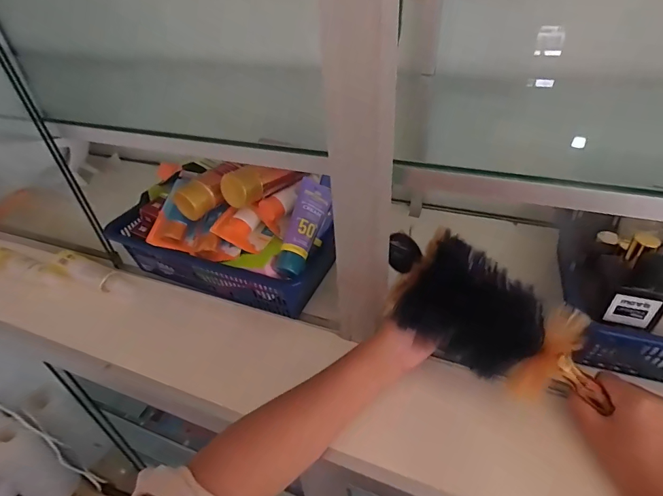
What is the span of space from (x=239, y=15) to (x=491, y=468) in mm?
1467

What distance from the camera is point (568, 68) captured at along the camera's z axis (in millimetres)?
565

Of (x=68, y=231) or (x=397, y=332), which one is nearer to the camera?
(x=397, y=332)

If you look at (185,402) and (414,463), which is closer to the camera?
(414,463)

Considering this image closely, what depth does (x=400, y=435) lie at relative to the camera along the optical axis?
16.47 inches

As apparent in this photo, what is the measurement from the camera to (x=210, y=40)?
1228 millimetres

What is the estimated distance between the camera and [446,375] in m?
0.43

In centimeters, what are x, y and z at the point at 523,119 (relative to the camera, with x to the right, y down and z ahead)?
(30.9, -20.7, 61.3)

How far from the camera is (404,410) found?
0.43 metres

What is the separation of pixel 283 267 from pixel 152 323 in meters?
0.26

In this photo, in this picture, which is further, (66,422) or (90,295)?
(66,422)

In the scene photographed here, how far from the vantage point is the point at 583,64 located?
1.830 ft

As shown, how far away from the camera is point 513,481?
0.39 meters

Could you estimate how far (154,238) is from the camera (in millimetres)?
534

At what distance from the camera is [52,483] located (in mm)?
1135

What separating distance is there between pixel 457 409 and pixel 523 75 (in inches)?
19.44

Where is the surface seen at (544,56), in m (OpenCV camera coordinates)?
(0.315, -0.283, 0.564)

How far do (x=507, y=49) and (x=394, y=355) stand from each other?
478 mm

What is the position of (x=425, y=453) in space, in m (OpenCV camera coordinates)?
(0.100, 0.220, 0.414)

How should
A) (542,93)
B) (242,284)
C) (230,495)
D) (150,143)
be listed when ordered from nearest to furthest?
1. (230,495)
2. (242,284)
3. (542,93)
4. (150,143)

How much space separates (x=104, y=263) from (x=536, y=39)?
0.74 meters

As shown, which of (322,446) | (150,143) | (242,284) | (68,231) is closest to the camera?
(322,446)

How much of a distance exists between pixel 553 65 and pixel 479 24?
13.0 cm
